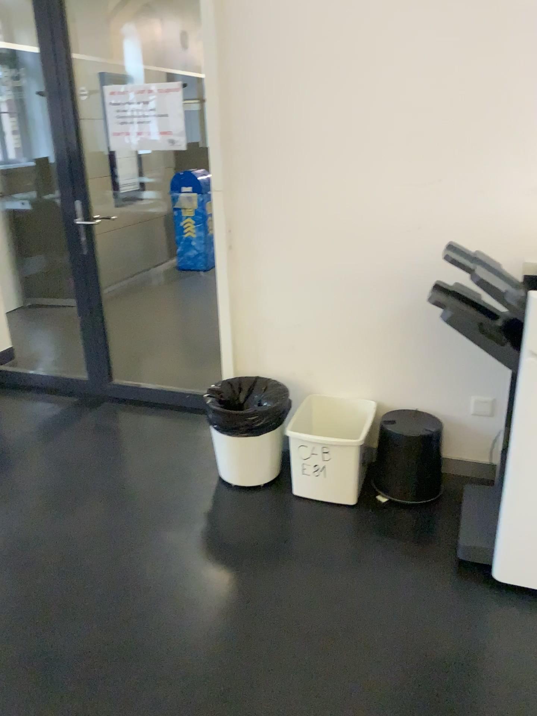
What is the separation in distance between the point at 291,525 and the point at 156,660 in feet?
2.50

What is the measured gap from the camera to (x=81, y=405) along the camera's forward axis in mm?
3463

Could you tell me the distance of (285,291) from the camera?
2629 mm

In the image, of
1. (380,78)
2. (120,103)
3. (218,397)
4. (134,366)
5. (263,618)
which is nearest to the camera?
(263,618)

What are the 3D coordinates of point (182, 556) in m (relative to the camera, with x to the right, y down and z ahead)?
(-0.31, 0.76, 2.19)

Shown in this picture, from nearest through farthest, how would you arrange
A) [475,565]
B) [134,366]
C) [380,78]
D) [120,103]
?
[475,565], [380,78], [120,103], [134,366]

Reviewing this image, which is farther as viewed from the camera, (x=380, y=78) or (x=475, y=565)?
(x=380, y=78)

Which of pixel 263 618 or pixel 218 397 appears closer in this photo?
pixel 263 618

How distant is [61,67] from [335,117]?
4.96 ft

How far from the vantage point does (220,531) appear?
233 centimetres

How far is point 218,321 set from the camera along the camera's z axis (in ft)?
9.24

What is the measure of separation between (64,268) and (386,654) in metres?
2.71

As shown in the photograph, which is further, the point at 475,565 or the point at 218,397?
the point at 218,397

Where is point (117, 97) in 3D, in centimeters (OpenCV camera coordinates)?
(-73, -124, 292)

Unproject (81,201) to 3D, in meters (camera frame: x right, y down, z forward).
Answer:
(-1.00, -0.80, 3.20)

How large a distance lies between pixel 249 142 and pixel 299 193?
11.5 inches

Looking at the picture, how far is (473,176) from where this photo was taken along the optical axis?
2.23m

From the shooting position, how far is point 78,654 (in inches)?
70.4

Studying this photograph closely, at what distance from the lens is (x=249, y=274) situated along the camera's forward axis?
8.72 feet

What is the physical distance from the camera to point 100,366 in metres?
3.45

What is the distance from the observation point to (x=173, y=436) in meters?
3.07

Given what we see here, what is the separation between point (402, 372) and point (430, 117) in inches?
40.6

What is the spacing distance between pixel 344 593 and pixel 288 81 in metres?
1.90
